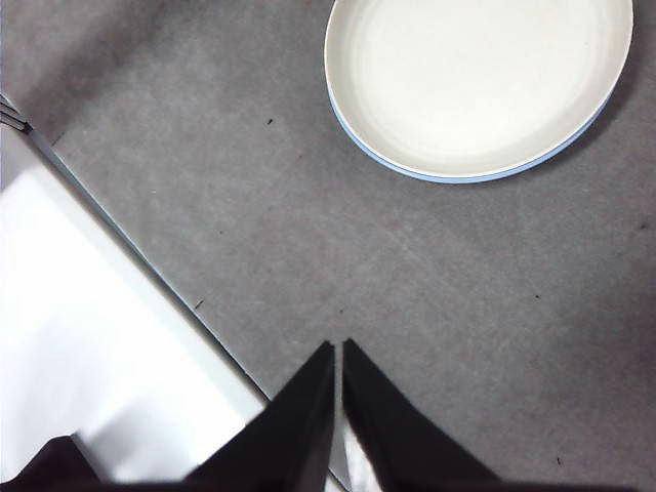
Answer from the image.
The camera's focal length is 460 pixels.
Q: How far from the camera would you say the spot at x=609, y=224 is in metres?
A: It's about 0.296 m away.
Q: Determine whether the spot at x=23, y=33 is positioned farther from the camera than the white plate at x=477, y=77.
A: Yes
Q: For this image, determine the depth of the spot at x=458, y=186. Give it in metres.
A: The depth is 0.328 m.
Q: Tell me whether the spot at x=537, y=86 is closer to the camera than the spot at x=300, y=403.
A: No
